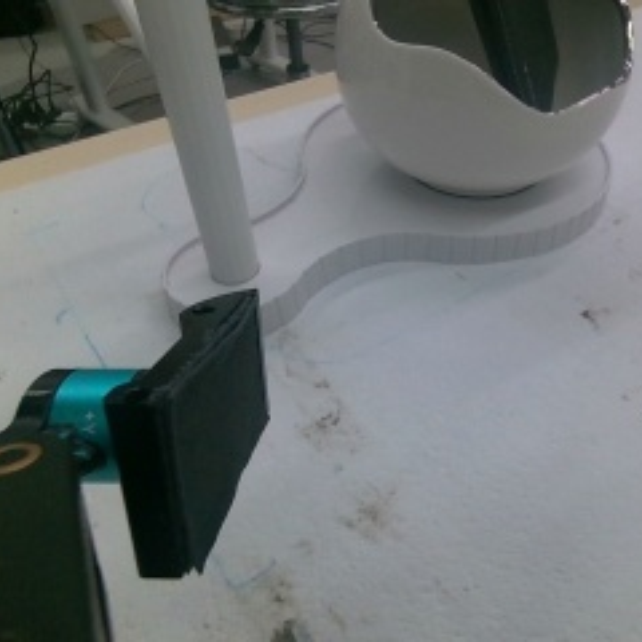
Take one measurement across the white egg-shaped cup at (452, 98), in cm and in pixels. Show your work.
True size ≈ 12.2 cm
Opposite edges: (343, 98), (624, 98)
Apparent size = 624 − 343 = 281 px
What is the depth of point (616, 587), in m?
0.166
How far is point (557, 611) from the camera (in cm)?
16.1
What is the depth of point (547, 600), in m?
0.163
